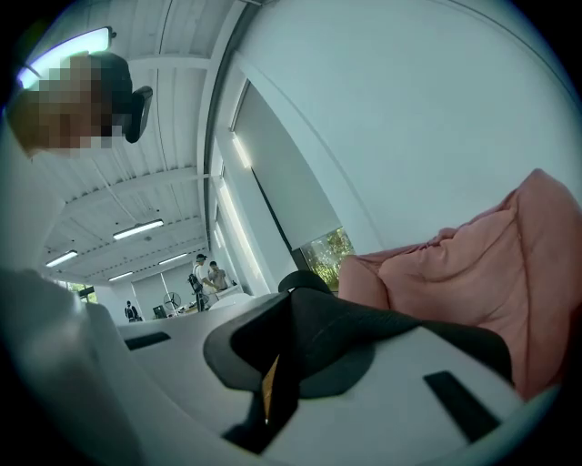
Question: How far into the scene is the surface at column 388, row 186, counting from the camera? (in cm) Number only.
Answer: 33.9

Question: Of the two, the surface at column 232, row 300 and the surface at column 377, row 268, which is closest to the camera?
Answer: surface at column 377, row 268

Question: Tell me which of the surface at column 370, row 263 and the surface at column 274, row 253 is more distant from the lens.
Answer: surface at column 274, row 253

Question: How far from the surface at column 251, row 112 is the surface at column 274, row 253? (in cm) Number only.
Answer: 138.7

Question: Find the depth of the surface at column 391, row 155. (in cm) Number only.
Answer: 30.6

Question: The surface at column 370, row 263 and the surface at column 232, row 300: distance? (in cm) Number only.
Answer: 231.6

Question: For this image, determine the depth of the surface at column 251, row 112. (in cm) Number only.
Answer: 108.4

